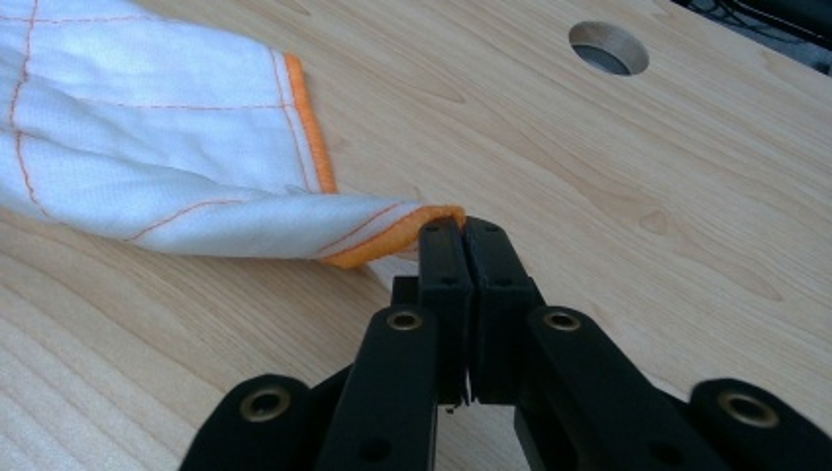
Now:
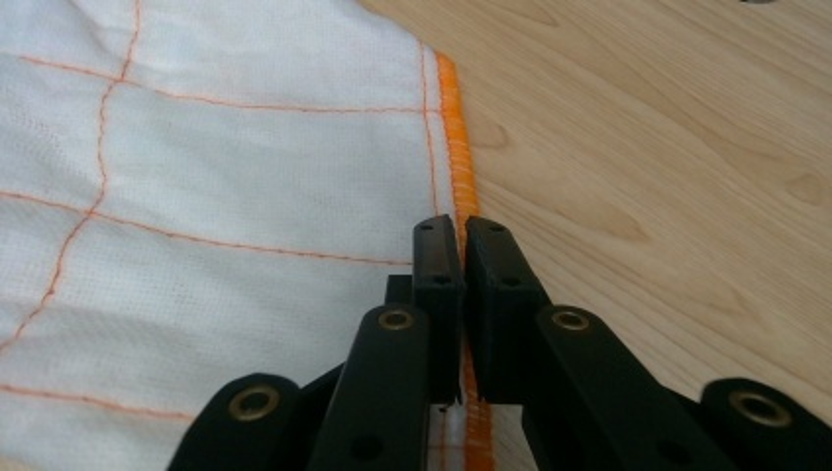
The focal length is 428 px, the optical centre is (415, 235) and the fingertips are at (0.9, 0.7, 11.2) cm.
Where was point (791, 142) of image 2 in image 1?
[646, 186]
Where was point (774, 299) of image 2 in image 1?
[624, 309]
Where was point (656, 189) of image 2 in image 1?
[536, 229]
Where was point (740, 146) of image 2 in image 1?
[606, 191]
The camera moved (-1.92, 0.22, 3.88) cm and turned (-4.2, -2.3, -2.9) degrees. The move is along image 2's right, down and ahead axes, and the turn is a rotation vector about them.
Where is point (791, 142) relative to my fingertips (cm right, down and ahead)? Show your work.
Match in image 1: (646, 186)
Lens distortion: small
Corrected for the turn = (646, 186) rotated by (4.2, 2.3, 2.9) degrees = (674, 165)
Parallax in x = 674 − 791 = -117 px
Pixels from centre = 674 − 415 = 259 px
Depth = (focal length × move right − pixels from centre × move ahead) / parallax = (428 × (-1.92) − 259 × 3.88) / (-117) = (-821.76 − 1004.92) / (-117) = -1826.68 / (-117) = 15.6 cm
Right of the camera ≈ 13.9 cm
Down from the camera ≈ -3.4 cm
Offset = (right, down, depth) − fingertips = (13.9, -3.4, 15.6) − (0.9, 0.7, 11.2) = (13.0, -4.1, 4.4) cm
Between the fingers? no
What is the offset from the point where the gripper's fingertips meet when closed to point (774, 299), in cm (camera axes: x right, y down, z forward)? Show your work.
Match in image 1: (624, 309)
Lens distortion: small
Corrected for the turn = (624, 309) rotated by (4.2, 2.3, 2.9) degrees = (640, 289)
Parallax in x = 640 − 774 = -134 px
Pixels from centre = 640 − 415 = 225 px
Depth = (focal length × move right − pixels from centre × move ahead) / parallax = (428 × (-1.92) − 225 × 3.88) / (-134) = (-821.76 − 873) / (-134) = -1694.76 / (-134) = 12.6 cm
Right of the camera = (x − centre x) × depth / focal length = (774 − 415) × 12.6 / 428 = 10.6 cm
Down from the camera = (y − centre y) × depth / focal length = (299 − 235) × 12.6 / 428 = 1.9 cm
Offset = (right, down, depth) − fingertips = (10.6, 1.9, 12.6) − (0.9, 0.7, 11.2) = (9.7, 1.2, 1.4) cm
Between the fingers? no
